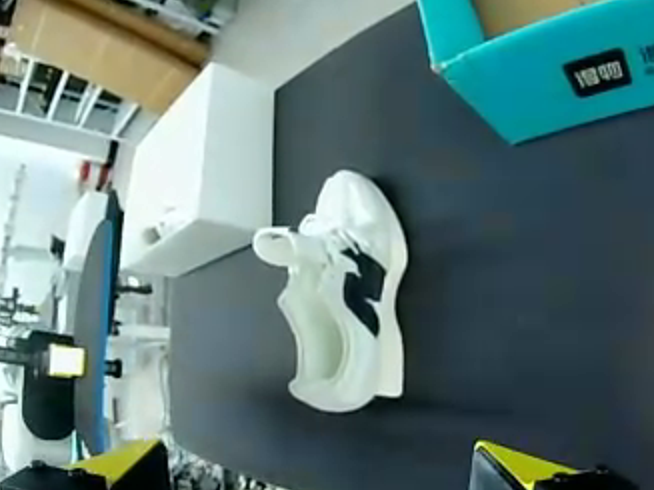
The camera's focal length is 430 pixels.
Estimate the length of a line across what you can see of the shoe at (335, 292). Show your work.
True size ≈ 14.4 cm
Edge pixels: (280, 307), (402, 276)
Size in pixels = √((402 − 280)² + (307 − 276)²) = 126 px
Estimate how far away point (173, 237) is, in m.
0.668
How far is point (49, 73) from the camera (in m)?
3.515
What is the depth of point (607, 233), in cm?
32.3
